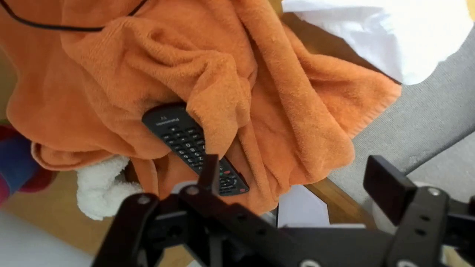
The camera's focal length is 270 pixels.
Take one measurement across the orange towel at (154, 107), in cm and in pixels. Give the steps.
Real size ≈ 46.5 cm
Opposite edges: (7, 107), (387, 107)
Apparent size = 387 − 7 = 380 px
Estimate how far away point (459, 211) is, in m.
0.11
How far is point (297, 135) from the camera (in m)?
0.33
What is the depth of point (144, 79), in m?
0.26
